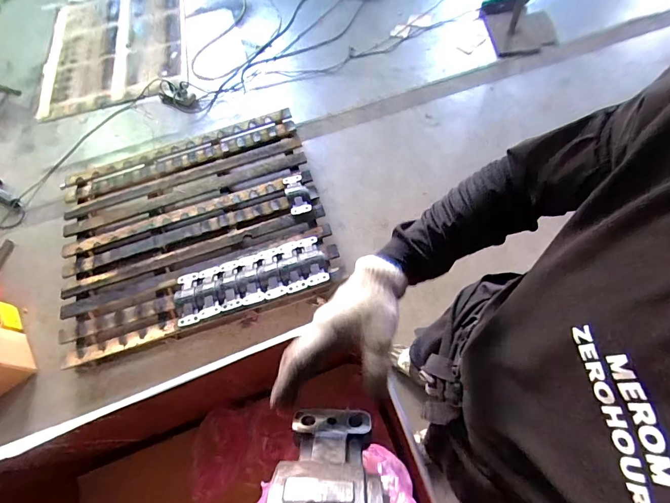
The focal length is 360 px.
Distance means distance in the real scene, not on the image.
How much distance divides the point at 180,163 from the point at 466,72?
127.3 cm

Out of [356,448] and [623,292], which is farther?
[356,448]

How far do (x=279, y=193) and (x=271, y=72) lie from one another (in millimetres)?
539

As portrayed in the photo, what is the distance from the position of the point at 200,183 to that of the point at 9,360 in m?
0.903

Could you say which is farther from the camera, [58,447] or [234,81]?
[234,81]

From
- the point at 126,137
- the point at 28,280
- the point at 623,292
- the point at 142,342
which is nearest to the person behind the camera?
the point at 623,292

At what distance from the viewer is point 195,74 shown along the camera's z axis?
63.48 inches

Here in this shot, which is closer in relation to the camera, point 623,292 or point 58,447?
point 623,292

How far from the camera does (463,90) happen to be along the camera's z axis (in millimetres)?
1536

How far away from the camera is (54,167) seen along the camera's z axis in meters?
1.646

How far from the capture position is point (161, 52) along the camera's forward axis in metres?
1.618

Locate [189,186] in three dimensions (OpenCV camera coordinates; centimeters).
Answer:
(-59.6, -26.5, 147.8)

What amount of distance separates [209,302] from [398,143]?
0.973 metres

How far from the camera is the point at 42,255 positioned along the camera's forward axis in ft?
4.824

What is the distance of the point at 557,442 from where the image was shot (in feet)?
1.010

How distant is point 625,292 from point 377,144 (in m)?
1.369

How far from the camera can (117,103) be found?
5.456 ft

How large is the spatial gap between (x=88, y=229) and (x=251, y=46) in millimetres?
1008

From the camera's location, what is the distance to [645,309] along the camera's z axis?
8.62 inches

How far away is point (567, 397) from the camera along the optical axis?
291 mm

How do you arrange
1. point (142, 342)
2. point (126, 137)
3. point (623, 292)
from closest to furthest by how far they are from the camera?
1. point (623, 292)
2. point (142, 342)
3. point (126, 137)

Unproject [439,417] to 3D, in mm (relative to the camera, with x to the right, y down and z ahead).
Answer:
(152, 241, 523)

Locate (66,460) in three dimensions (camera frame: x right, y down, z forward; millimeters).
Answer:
(-728, 564, 975)
